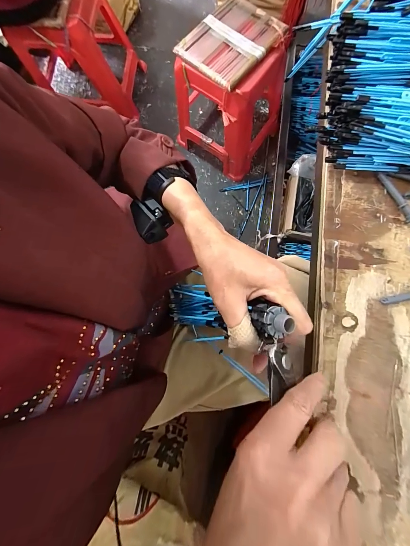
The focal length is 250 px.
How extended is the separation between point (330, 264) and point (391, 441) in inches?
9.28

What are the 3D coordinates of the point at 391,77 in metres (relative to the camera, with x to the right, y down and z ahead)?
(0.287, -0.302, 0.309)

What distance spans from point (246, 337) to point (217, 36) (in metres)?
0.938

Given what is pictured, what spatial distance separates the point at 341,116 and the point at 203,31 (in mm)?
706

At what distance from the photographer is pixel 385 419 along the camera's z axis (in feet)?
1.190

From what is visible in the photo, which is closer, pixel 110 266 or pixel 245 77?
pixel 110 266

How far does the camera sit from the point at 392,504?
0.364 metres

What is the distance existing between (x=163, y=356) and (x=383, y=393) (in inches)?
12.30

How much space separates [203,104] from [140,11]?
0.807 m

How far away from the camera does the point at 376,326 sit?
36.2cm

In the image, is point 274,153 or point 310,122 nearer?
point 310,122

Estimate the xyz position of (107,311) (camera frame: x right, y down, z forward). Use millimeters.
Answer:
(-82, 26, 240)

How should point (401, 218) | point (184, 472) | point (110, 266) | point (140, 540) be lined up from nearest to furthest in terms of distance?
point (110, 266) < point (401, 218) < point (140, 540) < point (184, 472)

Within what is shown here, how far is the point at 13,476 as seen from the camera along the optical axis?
0.659 ft

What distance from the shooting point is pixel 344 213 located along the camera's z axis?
363 millimetres

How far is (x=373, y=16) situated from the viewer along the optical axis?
0.902 ft

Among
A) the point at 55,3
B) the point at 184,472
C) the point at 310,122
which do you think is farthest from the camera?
the point at 310,122

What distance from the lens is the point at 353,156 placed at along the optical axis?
0.334 meters

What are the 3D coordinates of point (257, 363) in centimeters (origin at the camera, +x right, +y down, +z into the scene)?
(5.2, 7.6, 25.4)

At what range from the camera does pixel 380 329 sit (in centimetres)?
36.2

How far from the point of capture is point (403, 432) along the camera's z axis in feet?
1.182

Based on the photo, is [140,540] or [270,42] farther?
[270,42]

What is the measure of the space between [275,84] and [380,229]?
37.80 inches
